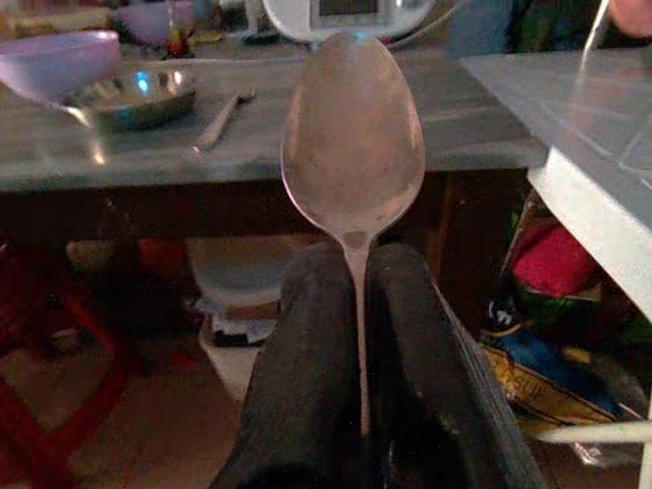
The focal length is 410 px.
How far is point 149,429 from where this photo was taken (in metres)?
0.89

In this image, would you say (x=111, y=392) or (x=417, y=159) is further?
(x=111, y=392)

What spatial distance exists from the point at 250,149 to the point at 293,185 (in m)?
0.27

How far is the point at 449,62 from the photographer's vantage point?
59.2 centimetres

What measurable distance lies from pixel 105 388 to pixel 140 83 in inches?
27.86

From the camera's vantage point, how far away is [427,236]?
0.41 meters

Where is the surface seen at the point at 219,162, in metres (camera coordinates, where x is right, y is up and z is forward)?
(-0.093, 0.067, 0.358)

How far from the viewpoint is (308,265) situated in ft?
0.28

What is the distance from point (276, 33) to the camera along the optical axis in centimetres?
85.3

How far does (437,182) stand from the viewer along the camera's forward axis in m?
0.35

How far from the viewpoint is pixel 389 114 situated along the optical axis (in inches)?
4.77

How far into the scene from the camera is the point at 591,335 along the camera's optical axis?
0.86 metres

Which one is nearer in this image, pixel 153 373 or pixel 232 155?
pixel 232 155

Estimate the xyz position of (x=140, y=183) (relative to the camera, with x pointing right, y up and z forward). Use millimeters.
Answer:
(-164, 49, 361)

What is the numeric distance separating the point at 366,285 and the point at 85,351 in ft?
3.43

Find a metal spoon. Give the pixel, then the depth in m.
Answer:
[352,142], 0.119 m

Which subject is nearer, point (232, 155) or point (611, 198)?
point (611, 198)

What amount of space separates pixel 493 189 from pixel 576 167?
7.5 cm
